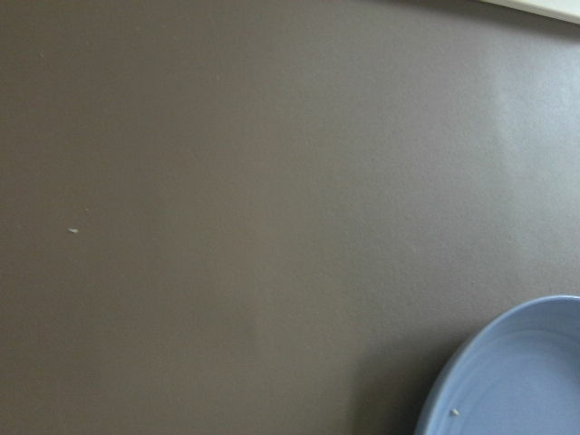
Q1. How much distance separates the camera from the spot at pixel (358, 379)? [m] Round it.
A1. About 0.23 m.

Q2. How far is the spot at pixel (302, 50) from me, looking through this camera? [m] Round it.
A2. About 0.25 m.

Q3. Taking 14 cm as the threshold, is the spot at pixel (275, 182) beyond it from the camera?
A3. Yes.

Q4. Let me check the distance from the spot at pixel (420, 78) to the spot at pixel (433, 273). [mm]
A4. About 127 mm.

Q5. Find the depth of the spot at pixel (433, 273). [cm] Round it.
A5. About 26 cm.

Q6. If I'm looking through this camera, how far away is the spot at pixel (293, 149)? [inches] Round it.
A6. About 9 in.

